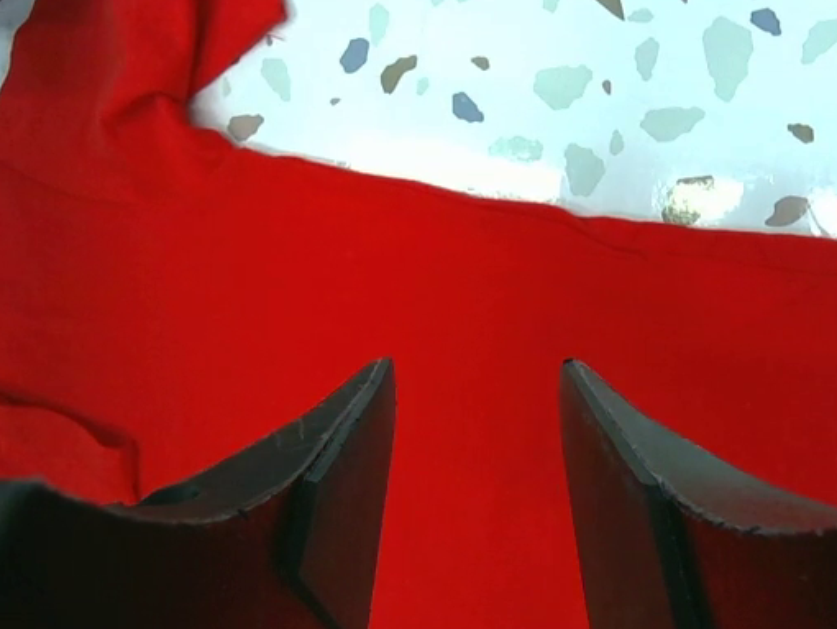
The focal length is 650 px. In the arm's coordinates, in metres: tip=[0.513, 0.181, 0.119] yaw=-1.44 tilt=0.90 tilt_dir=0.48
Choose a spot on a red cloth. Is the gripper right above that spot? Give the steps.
Red cloth: at (160, 288)
Spot straight below the gripper: (580, 335)
Gap right in the picture: about -0.214 m
Gap up in the picture: about 0.014 m
Picture right, in the arm's axes = (cos(yaw), sin(yaw)) = (cos(-1.44), sin(-1.44)) = (0.130, -0.991)
Picture up, in the arm's axes = (-sin(yaw), cos(yaw)) = (0.991, 0.130)
Move = gap right * picture right + gap up * picture up = -0.214 * (0.130, -0.991) + 0.014 * (0.991, 0.130) = (-0.014, 0.214) m
New position = tip + move = (0.513, 0.181) + (-0.014, 0.214) = (0.499, 0.395) m
Distance to move = sqrt((-0.014)^2 + 0.214^2) = 0.214 m
Lined up (within 0.02 m)? 0.214 >= 0.02, so no
